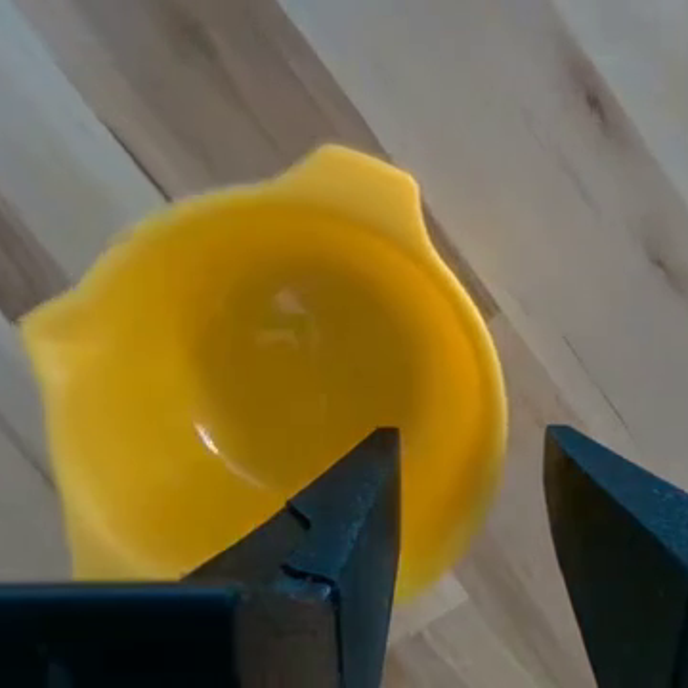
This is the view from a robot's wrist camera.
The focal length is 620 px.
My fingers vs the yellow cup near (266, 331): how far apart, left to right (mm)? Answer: Left by 43 millimetres.
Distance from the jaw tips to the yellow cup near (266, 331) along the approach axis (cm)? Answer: 2.7 centimetres.
